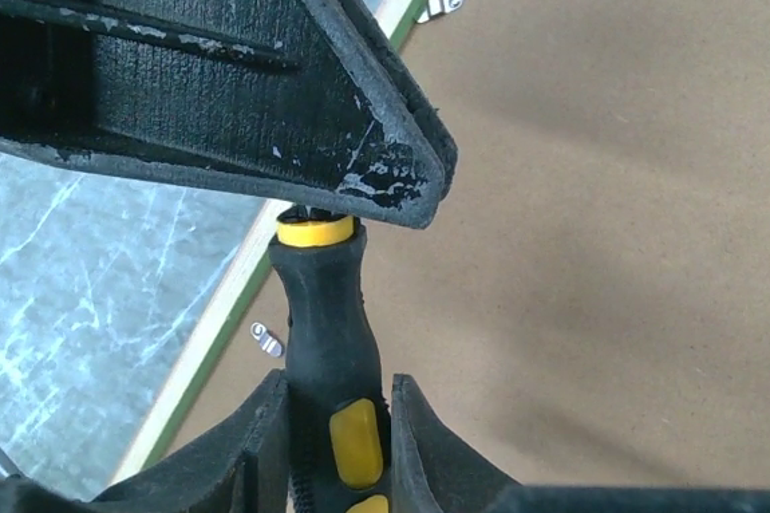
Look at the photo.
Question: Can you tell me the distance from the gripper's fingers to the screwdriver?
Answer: 2.0cm

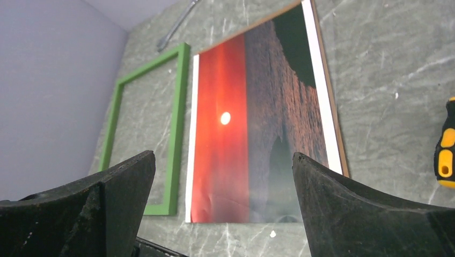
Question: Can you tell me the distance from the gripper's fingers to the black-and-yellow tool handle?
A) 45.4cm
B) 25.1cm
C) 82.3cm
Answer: B

